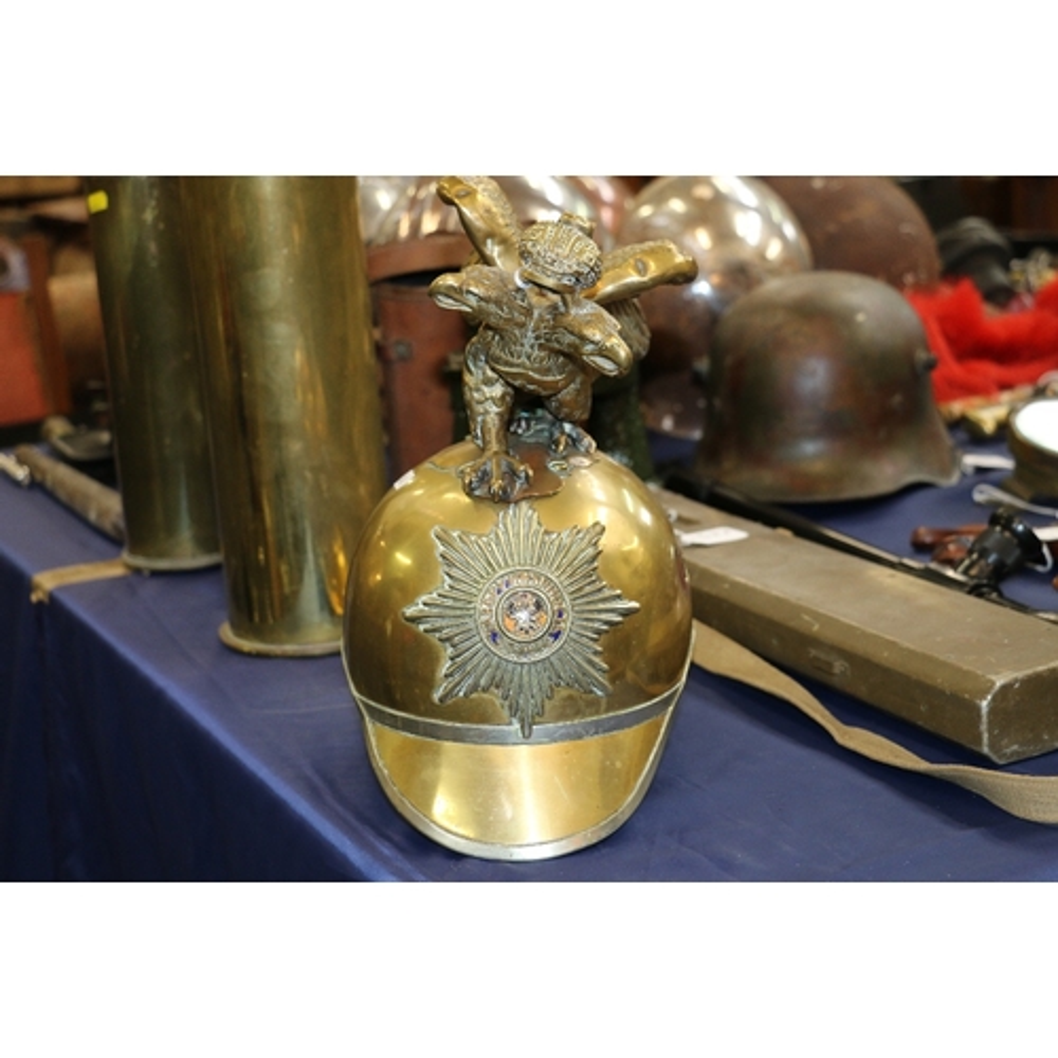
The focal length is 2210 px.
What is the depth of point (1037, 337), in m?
2.373
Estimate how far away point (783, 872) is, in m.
1.315
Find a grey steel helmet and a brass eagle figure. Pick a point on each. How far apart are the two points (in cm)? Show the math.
Grey steel helmet: at (822, 394), depth ≈ 199.4 cm
Brass eagle figure: at (540, 320), depth ≈ 131.6 cm
Difference across the image ≈ 25.8 cm
Depth difference = 199.4 - 131.6 = 67.8 cm
Total distance = √(difference across the image² + depth difference²) = √(25.8² + 67.8²) = 72.5 cm
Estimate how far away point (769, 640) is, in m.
1.576
